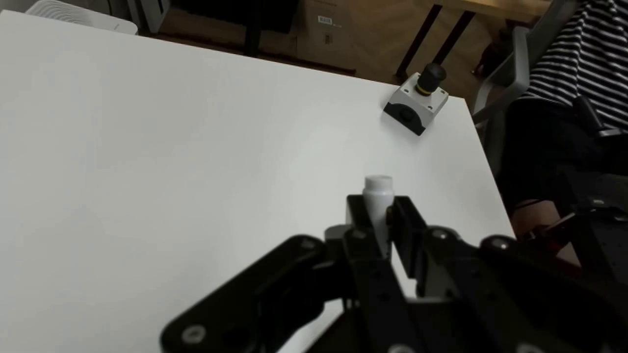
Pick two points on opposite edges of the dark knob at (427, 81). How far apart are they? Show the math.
Real size: about 5.2 cm
Opposite edges: (419, 92), (440, 66)
Size in pixels = sqrt((440 - 419)^2 + (92 - 66)^2) = 33 px
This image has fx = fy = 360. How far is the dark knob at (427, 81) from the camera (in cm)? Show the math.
Distance = focal length * real size / size in pixels = 360 * 5.2 / 33 = 56.7 cm
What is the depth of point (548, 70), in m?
1.095
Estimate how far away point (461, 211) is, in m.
0.557
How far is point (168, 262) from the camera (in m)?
0.402
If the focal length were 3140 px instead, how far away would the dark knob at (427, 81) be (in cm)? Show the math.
Distance = focal length * real size / size in pixels = 3140 * 5.2 / 33 = 494.8 cm
